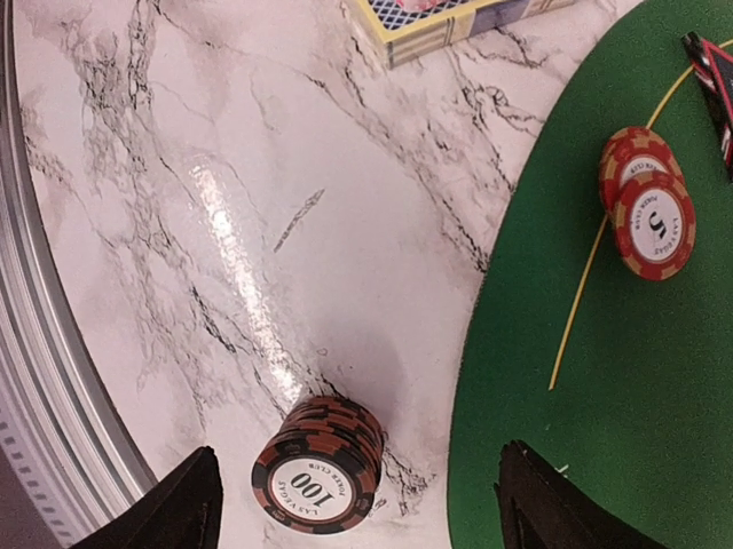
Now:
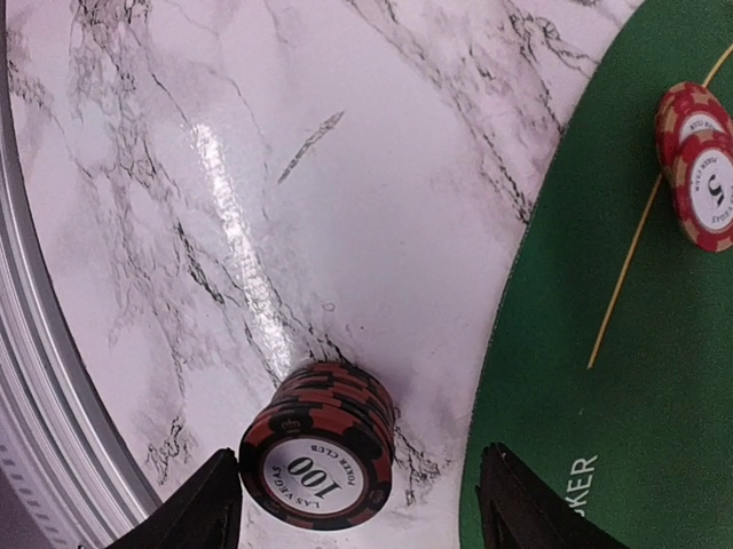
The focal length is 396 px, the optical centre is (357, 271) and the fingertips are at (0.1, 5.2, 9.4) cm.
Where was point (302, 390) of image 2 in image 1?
[303, 421]
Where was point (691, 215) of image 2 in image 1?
[632, 251]
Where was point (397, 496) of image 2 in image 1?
[392, 508]
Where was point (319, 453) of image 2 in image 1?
[315, 470]
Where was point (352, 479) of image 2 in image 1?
[342, 491]
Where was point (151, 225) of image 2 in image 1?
[170, 289]
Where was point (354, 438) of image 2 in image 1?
[343, 457]
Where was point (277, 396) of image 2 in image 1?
[284, 426]
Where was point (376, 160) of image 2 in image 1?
[353, 229]
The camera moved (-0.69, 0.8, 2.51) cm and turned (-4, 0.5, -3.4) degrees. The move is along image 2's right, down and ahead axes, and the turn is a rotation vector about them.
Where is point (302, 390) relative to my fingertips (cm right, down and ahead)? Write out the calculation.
Same point in image 1: (303, 421)
Lens distortion: small
With the camera's turn undone = (303, 421) rotated by (4, -0.5, 3.4) degrees = (293, 387)
Disparity in x = 293 - 302 = -9 px, too small to triangulate
Estimated depth: about 9.9 cm
Right of the camera = (x - centre x) * depth / focal length = (302 - 357) * 9.9 / 396 = -1.4 cm
Down from the camera = (y - centre y) * depth / focal length = (390 - 271) * 9.9 / 396 = 3.0 cm
Offset = (right, down, depth) - fingertips = (-1.4, 3.0, 9.9) - (0.1, 5.2, 9.4) = (-1.5, -2.2, 0.5) cm
Would closing now pinch that exact spot? maybe
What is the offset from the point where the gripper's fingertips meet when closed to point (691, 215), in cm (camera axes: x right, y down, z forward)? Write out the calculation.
Same point in image 1: (632, 251)
Lens distortion: too large to triangulate
Estimated depth: about 9.0 cm
Right of the camera: about 10.3 cm
Down from the camera: about -1.7 cm
Offset = (right, down, depth) - fingertips = (10.3, -1.7, 9.0) - (0.1, 5.2, 9.4) = (10.2, -6.9, -0.4) cm
Would closing now pinch that exact spot? no
